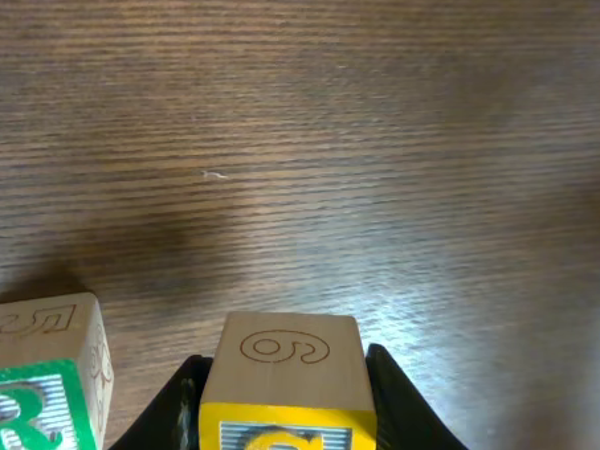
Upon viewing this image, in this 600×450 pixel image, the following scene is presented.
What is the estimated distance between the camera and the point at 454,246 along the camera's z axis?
146 mm

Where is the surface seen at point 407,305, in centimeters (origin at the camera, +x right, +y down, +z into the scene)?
(3.6, 2.7, 14.7)

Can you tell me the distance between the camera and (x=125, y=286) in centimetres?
11.8

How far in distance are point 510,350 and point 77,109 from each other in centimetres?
16.8

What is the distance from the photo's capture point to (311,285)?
13.5 cm

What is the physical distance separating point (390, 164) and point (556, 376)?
12.1 cm

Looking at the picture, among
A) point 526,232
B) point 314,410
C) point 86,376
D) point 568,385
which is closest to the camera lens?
point 314,410

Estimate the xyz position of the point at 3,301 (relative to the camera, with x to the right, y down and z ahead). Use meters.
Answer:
(-0.079, 0.020, 0.110)

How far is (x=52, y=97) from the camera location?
0.10m

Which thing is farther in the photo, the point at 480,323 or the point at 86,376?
the point at 480,323

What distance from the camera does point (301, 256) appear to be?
13.1cm

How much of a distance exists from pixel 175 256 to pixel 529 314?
131mm

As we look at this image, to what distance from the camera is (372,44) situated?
0.12 metres

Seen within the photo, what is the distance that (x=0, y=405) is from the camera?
86mm

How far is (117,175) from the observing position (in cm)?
10.9

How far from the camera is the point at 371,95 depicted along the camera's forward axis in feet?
0.40

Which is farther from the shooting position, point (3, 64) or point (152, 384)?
point (152, 384)

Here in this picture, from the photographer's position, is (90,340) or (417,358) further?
(417,358)

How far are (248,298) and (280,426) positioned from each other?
0.191ft

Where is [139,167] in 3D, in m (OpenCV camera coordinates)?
(-0.042, -0.015, 0.110)

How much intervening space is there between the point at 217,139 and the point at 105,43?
3.5cm

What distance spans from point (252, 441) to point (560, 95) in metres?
0.14

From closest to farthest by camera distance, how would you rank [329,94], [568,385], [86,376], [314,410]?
[314,410] → [86,376] → [329,94] → [568,385]
